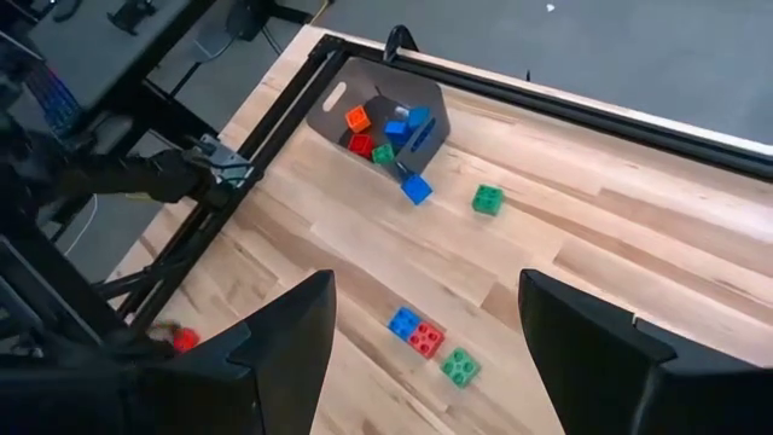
1. Do you know how far the fingertips are from the small green block at pixel x=460, y=366?
approx. 37.1 centimeters
2. Along the line the hand is pointing, how far ahead of the fingertips does the red block at pixel x=428, y=337 lie?
approx. 29.8 centimeters
3. how far in front of the tool tip is the small blue block at pixel x=404, y=324, along the approach
approx. 31.6 centimeters
